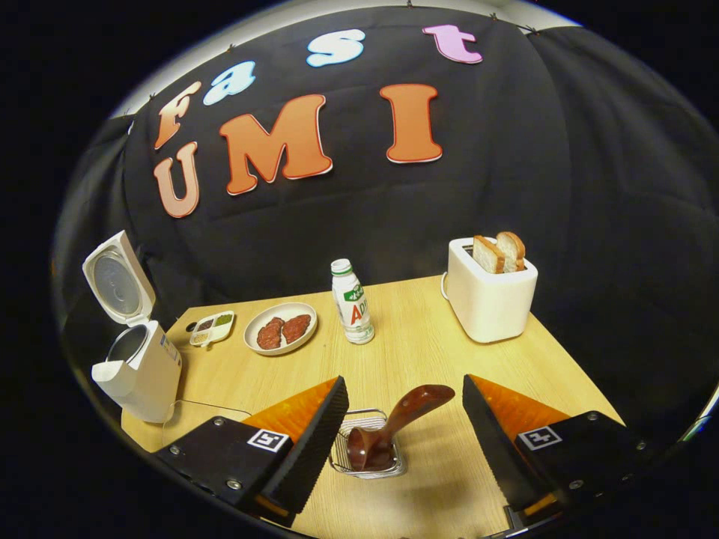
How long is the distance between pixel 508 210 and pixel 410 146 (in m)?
0.37

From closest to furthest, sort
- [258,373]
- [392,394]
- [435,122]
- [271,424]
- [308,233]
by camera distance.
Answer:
[271,424], [392,394], [258,373], [435,122], [308,233]

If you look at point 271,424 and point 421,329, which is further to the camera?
point 421,329

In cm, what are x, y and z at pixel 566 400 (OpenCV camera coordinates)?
(29.0, 22.3, 19.9)

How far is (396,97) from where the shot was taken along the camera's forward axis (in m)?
0.50

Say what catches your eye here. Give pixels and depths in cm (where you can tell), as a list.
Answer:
- small divided dish (213, 327): 64.4 cm
- small bottle (352, 302): 43.0 cm
- white toaster (489, 299): 33.6 cm
- wire chopstick holder (368, 453)
- dark wooden spoon (394, 427)
- wooden table (431, 359): 38.5 cm

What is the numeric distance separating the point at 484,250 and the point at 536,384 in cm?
27.9

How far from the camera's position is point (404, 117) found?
52.6cm

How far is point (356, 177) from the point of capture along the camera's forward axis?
0.62 metres

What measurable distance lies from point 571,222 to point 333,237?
792 millimetres

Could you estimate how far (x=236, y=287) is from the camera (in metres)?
0.81

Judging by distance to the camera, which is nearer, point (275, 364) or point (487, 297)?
point (487, 297)

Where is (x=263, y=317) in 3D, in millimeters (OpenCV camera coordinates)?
(-278, 148, 634)

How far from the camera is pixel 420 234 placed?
2.243 ft

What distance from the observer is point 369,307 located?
1.999ft

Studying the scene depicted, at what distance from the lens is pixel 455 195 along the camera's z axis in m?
0.62

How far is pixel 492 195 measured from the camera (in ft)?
1.98

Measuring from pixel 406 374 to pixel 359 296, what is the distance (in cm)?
18.0
